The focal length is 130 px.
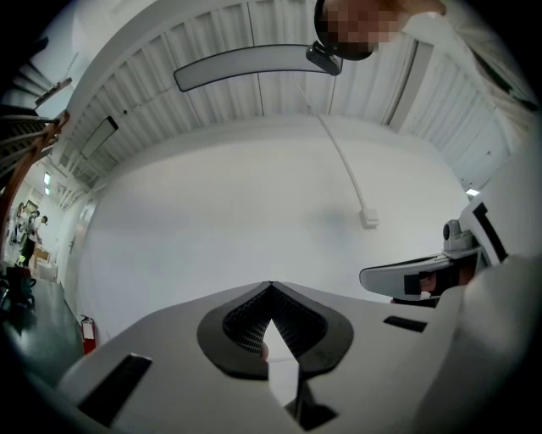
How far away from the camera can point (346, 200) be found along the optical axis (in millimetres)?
608

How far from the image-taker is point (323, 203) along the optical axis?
0.611m

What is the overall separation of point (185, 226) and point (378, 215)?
100.3 centimetres

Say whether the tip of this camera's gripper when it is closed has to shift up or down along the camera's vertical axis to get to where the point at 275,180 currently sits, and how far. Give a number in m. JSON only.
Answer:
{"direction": "up", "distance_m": 0.258}

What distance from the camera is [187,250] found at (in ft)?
1.868

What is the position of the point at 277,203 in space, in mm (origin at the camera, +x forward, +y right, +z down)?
(635, 33, -73)

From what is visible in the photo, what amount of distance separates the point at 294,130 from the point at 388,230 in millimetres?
971

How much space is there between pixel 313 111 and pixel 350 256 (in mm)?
1363

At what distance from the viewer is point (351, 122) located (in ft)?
3.168

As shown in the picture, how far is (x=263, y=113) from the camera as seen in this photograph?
1.094 meters

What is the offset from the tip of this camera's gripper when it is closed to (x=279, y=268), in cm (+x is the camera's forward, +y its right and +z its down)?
(39.4, 3.0, 15.6)

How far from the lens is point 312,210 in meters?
0.600

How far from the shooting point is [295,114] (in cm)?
105.8

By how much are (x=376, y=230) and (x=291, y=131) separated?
91.7cm

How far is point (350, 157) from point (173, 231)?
3.970 feet

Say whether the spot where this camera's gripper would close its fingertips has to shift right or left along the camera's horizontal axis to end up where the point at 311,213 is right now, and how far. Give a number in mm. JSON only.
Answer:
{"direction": "right", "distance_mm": 186}

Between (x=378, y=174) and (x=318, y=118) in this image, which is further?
(x=318, y=118)

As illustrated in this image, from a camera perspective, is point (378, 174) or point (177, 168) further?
point (177, 168)

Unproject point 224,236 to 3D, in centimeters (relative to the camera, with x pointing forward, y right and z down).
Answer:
(58.2, -21.7, 9.2)

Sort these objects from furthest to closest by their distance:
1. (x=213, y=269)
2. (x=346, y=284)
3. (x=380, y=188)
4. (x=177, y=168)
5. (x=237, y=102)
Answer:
1. (x=237, y=102)
2. (x=177, y=168)
3. (x=380, y=188)
4. (x=213, y=269)
5. (x=346, y=284)

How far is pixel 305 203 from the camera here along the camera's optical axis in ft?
2.037

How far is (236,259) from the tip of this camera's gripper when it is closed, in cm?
47.0

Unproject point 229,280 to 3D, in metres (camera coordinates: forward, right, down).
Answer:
(0.499, -0.173, 0.267)

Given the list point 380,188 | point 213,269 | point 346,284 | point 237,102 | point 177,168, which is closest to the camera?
point 346,284

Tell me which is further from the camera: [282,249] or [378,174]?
[378,174]

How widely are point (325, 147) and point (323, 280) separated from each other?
84.9 centimetres

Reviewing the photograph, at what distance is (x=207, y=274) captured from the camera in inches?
20.29
